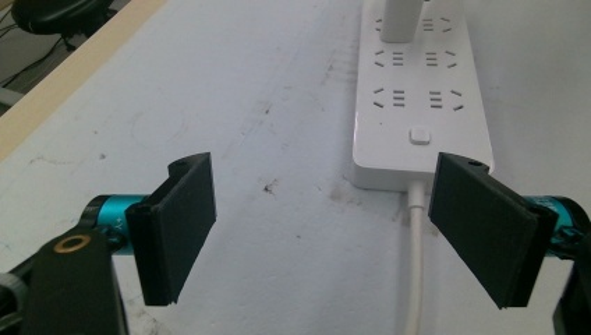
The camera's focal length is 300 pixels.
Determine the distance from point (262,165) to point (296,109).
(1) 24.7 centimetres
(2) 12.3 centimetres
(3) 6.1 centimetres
3

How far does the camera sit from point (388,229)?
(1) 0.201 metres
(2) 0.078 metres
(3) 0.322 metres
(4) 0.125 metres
1

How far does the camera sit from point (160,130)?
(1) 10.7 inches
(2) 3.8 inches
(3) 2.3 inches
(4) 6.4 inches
1

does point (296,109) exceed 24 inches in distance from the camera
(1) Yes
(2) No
2

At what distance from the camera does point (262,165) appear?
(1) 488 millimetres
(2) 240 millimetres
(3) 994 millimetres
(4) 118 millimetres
2

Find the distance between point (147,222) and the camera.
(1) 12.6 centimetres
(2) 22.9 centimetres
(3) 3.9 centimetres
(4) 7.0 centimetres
4

